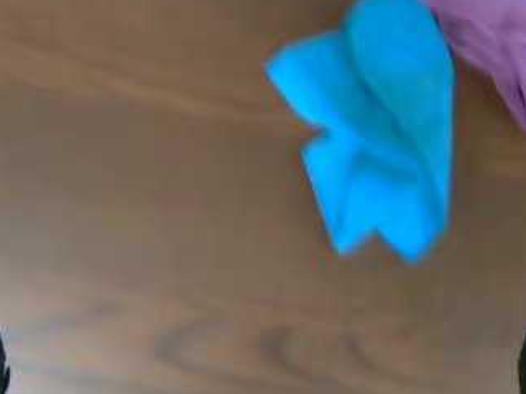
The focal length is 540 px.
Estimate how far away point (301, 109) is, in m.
0.52
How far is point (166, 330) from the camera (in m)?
0.46
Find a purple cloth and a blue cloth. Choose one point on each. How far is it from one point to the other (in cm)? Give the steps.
Purple cloth: at (498, 33), depth: about 53.2 cm
Blue cloth: at (364, 77), depth: about 53.2 cm
Offset in the image plane: about 14.3 cm
Depth offset = 53.2 - 53.2 = 0.0 cm
Total distance = sqrt(offset in the image plane^2 + depth offset^2) = sqrt(14.3^2 + 0.0^2) = 14.3 cm
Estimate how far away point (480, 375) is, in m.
0.52
